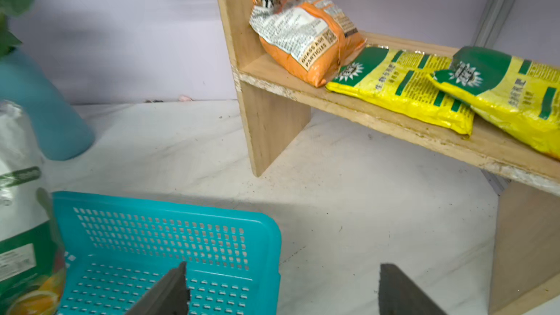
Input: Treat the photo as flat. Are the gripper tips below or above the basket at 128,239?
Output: below
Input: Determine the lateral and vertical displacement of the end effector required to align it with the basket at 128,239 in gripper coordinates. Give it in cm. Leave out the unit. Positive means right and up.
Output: (-22.4, -19.2)
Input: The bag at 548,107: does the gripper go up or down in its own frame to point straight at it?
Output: up
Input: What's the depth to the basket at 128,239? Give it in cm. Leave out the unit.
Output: 35.7
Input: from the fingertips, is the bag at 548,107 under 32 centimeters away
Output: yes
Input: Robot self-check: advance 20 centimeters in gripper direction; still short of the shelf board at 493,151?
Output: no
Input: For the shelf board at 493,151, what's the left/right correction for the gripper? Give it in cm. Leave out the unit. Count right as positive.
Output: 17.3
